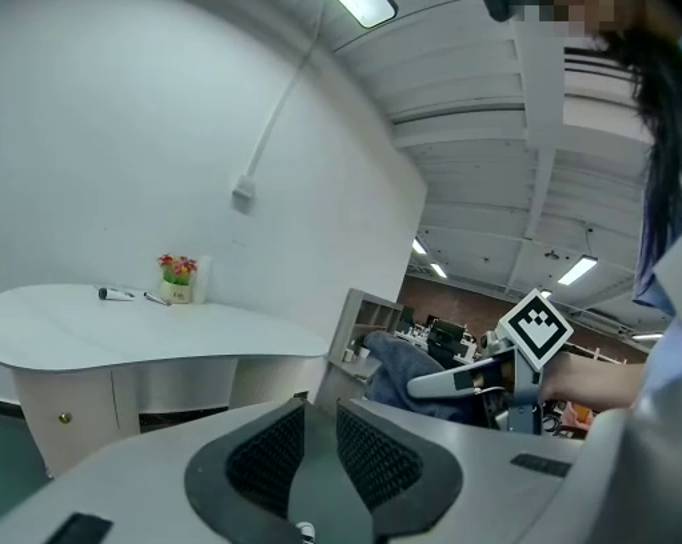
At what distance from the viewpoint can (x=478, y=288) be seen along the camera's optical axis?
4875 mm

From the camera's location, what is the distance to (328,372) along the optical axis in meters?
1.611

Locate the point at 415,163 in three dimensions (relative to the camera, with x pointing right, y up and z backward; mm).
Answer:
(852, 1242, -2153)

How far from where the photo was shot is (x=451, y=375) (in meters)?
0.194

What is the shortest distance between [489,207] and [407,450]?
3.179 meters

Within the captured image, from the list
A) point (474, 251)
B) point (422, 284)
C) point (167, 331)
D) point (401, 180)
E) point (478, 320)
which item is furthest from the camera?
point (422, 284)

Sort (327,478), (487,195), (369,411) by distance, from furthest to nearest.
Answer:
(487,195), (327,478), (369,411)

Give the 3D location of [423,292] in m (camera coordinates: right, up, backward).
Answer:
(2.366, -0.553, -5.583)

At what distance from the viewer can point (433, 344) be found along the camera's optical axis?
296.5 cm

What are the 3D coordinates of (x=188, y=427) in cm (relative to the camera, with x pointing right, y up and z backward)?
(-6.1, -6.2, -5.4)

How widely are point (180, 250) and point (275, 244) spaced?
1.618 feet

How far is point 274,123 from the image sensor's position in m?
0.947

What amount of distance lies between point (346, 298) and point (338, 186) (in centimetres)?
85.7

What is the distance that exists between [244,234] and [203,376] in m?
0.820

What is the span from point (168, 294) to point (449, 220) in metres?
3.600

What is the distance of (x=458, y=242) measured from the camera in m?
3.767

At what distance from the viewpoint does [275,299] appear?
3.775 ft

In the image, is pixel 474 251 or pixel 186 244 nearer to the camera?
pixel 186 244

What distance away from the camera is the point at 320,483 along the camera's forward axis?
734mm

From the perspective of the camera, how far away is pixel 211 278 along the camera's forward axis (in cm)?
85.8

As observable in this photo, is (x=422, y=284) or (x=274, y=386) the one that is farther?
(x=422, y=284)

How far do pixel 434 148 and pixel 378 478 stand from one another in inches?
95.61

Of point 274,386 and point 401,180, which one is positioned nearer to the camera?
point 274,386
